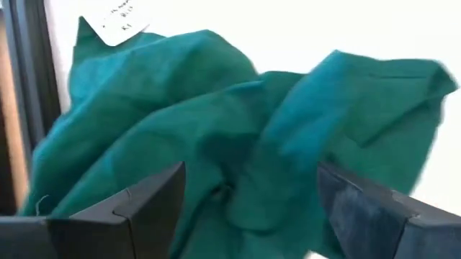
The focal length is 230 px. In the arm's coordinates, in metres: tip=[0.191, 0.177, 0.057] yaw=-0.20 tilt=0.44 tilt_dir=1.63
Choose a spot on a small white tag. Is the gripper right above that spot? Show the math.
Small white tag: at (115, 23)
Spot straight below the gripper: (255, 167)
Error right in the image ≈ -0.125 m
Error up in the image ≈ 0.126 m
Image right, in the arm's axes = (cos(yaw), sin(yaw)) = (cos(-0.20), sin(-0.20)) = (0.980, -0.199)
Image up, in the arm's axes = (-sin(yaw), cos(yaw)) = (0.199, 0.980)
Move = error right · image right + error up · image up = -0.125 · (0.980, -0.199) + 0.126 · (0.199, 0.980) = (-0.097, 0.148) m
New position = tip + move = (0.191, 0.177) + (-0.097, 0.148) = (0.094, 0.325) m
Length of the move = √((-0.097)² + 0.148²) = 0.177 m
Lined up (within 0.02 m)? 0.177 ≥ 0.02, so no
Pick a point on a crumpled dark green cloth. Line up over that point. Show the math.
Crumpled dark green cloth: at (238, 137)
Spot straight below the gripper: (255, 167)
Error right in the image ≈ -0.010 m
Error up in the image ≈ 0.018 m
Image right, in the arm's axes = (cos(yaw), sin(yaw)) = (cos(-0.20), sin(-0.20)) = (0.980, -0.199)
Image up, in the arm's axes = (-sin(yaw), cos(yaw)) = (0.199, 0.980)
Move = error right · image right + error up · image up = -0.010 · (0.980, -0.199) + 0.018 · (0.199, 0.980) = (-0.006, 0.020) m
New position = tip + move = (0.191, 0.177) + (-0.006, 0.020) = (0.185, 0.197) m
Length of the move = √((-0.006)² + 0.020²) = 0.021 m
Lined up before the move (within 0.02 m)? 0.021 ≥ 0.02, so no
